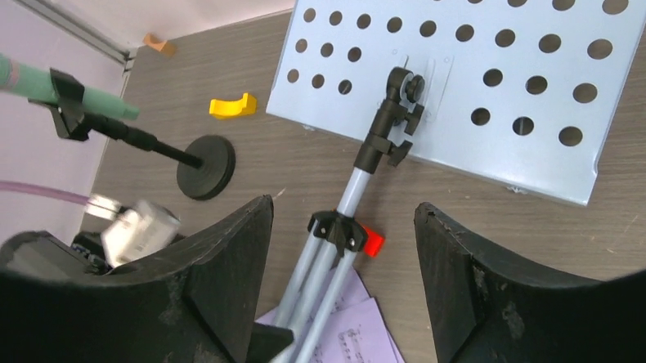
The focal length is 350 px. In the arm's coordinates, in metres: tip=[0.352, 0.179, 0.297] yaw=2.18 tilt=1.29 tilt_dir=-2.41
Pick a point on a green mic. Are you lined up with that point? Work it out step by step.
Green mic: pixel (24, 81)
Where the gripper would land if lowered vertically: (446, 271)
Gap right in the image ≈ -0.354 m
Gap up in the image ≈ 0.172 m
Image right, in the arm's axes = (cos(yaw), sin(yaw)) = (cos(2.18), sin(2.18)) = (-0.572, 0.820)
Image up, in the arm's axes = (-sin(yaw), cos(yaw)) = (-0.820, -0.572)
Move = gap right × image right + gap up × image up = -0.354 × (-0.572, 0.820) + 0.172 × (-0.820, -0.572) = (0.061, -0.389) m
Goal = tip + move = (0.352, 0.179) + (0.061, -0.389) = (0.413, -0.210) m
Distance to move = √(0.061² + (-0.389)²) = 0.394 m
Lined up (within 0.02 m)? 0.394 ≥ 0.02, so no
